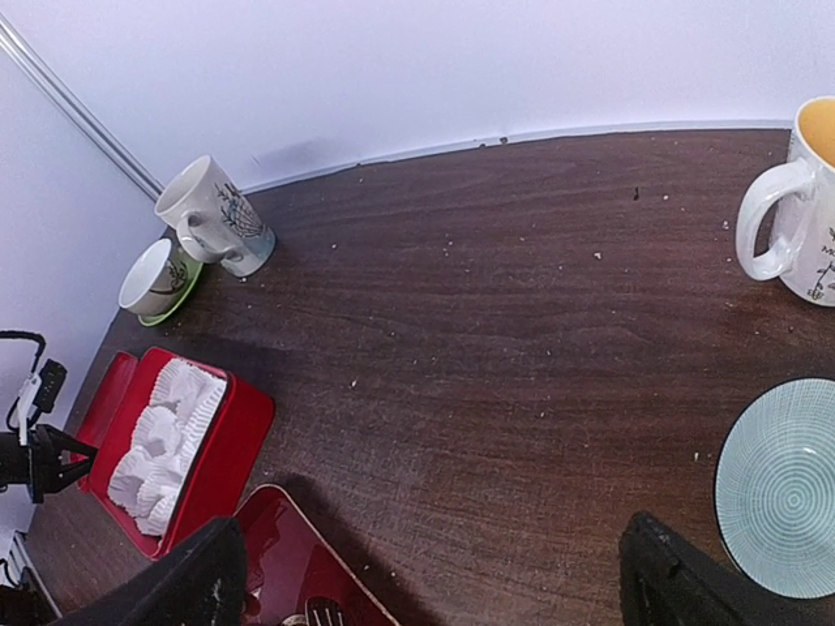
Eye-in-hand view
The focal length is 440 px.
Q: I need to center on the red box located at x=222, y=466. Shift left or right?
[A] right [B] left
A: B
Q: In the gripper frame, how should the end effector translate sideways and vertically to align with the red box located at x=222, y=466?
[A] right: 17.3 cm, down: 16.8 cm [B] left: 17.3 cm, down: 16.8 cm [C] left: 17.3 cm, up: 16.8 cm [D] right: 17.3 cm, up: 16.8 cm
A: B
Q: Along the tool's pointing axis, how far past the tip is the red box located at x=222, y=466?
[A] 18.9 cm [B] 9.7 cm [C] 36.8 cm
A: A
